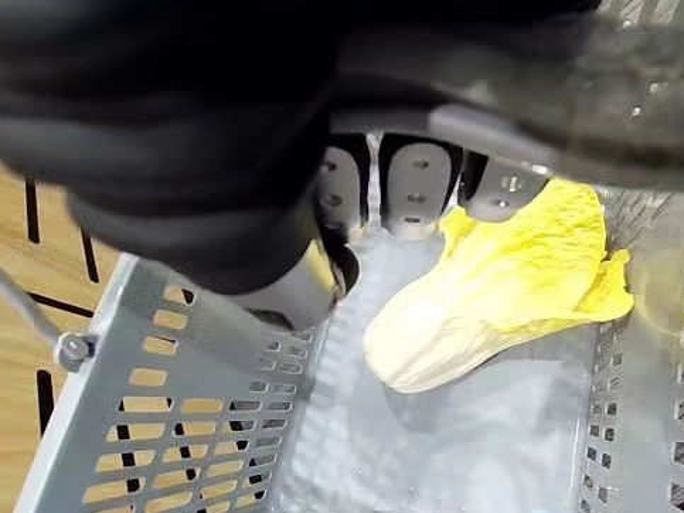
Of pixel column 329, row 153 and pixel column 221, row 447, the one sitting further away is pixel column 221, row 447.
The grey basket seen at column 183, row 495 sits 26.6 cm from the camera.
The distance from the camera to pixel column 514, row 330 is 27.3 cm.
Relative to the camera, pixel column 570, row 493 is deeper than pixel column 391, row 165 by 18.9 cm.
